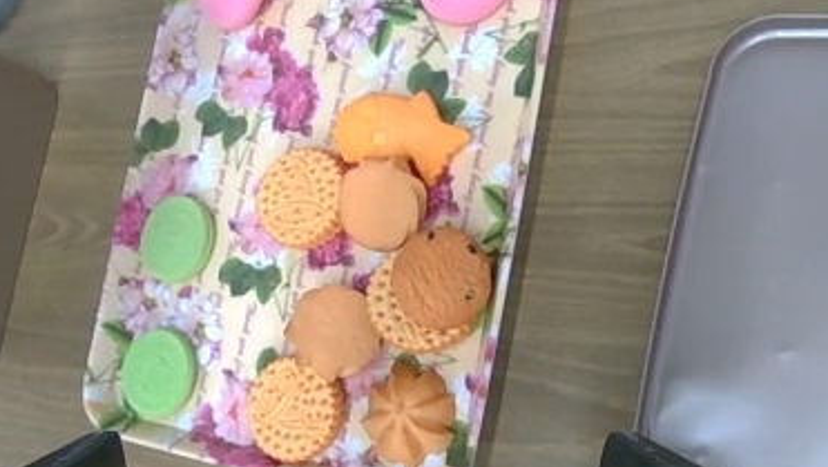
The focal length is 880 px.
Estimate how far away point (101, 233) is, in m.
0.479
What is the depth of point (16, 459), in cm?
48.5
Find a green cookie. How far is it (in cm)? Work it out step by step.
Pixel: (177, 244)
Edges: (177, 197), (177, 282)
Apparent size = 282 - 197 = 85 px
Actual size ≈ 4.3 cm
Distance = focal length × actual size / apparent size = 880 × 4.3 / 85 = 44.5 cm
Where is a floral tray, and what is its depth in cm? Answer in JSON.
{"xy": [246, 97], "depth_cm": 44.1}
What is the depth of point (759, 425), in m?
0.320
